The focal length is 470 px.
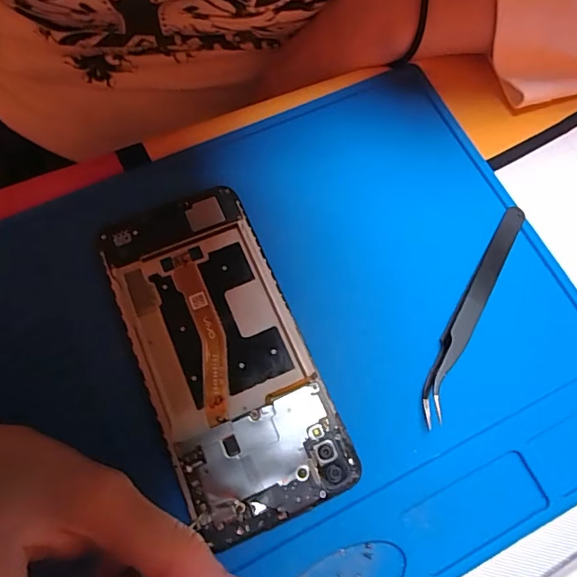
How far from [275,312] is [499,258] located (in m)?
0.112

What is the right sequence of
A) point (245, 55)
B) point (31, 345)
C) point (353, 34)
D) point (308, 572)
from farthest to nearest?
point (245, 55)
point (353, 34)
point (31, 345)
point (308, 572)

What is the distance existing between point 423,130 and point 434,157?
1.7cm

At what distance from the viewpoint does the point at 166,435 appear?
19.7 cm

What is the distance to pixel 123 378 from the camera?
0.209 m

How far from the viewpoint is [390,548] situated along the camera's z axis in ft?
0.627

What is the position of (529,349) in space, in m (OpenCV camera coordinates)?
(0.115, 0.029, 0.224)

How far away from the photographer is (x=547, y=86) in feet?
0.852

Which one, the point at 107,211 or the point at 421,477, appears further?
the point at 107,211

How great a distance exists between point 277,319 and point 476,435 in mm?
102

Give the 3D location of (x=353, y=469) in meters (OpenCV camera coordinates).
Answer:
(0.027, 0.075, 0.196)

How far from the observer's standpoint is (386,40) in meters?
0.252

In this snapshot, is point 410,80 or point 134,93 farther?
point 134,93

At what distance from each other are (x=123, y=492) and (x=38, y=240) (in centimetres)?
14.1

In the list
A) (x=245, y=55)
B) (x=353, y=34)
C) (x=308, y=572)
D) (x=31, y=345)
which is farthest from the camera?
(x=245, y=55)

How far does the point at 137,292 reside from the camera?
8.63 inches

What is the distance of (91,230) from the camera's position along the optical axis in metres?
0.228

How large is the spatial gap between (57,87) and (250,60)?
5.65 inches

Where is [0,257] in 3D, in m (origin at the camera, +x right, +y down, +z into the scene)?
(-0.139, -0.015, 0.228)

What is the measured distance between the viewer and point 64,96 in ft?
1.142

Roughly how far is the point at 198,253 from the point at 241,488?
10.7 centimetres

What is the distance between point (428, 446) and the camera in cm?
20.6

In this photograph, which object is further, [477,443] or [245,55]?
[245,55]
